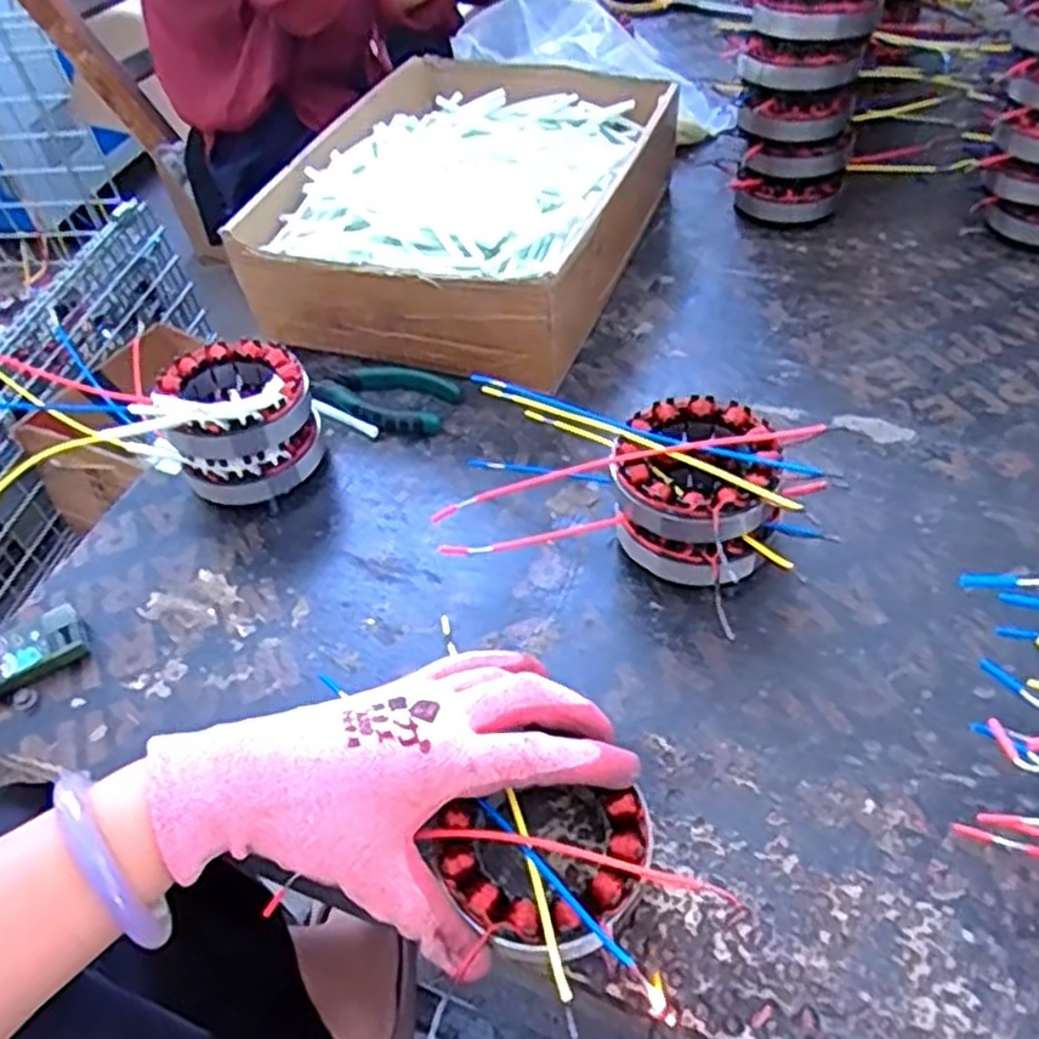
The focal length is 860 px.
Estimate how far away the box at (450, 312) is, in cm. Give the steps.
Edge pixels: (229, 224), (648, 224)
Real size ~ 32.7 cm
Size in the image = 648 - 229 = 419 px
Depth = focal length * real size / size in the image = 860 * 32.7 / 419 = 67.1 cm
